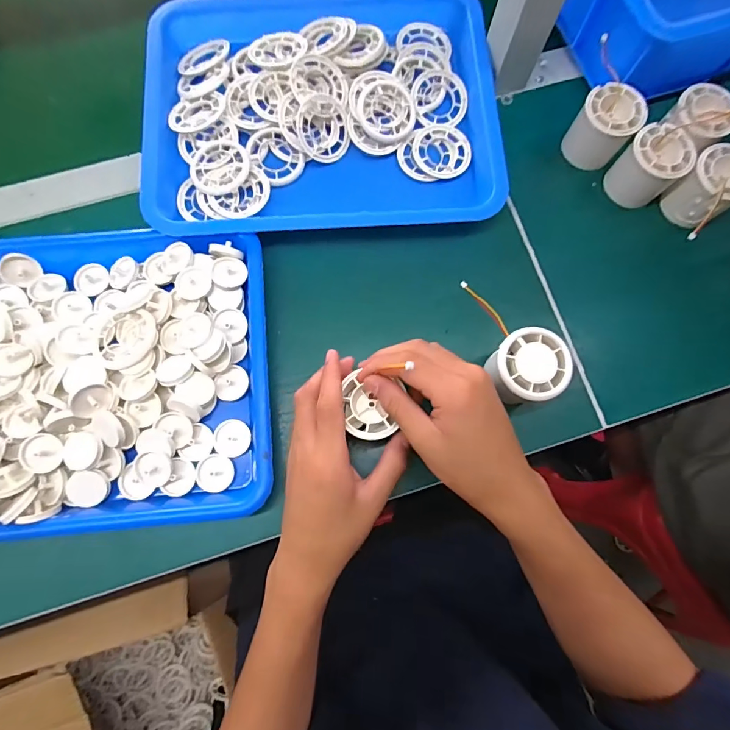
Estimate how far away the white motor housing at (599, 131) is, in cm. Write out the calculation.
Edges: (635, 88), (566, 161)
Real size ≈ 9.5 cm
Size in the image = √((635 − 566)² + (161 − 88)²) = 100 px
Focal length ≈ 420 px
Distance = focal length × real size / size in the image = 420 × 9.5 / 100 = 39.9 cm
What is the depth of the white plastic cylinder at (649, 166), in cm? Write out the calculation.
Edges: (607, 196), (688, 134)
Real size ≈ 9.6 cm
Size in the image = √((688 − 607)² + (196 − 134)²) = 102 px
Distance = focal length × real size / size in the image = 420 × 9.6 / 102 = 39.5 cm
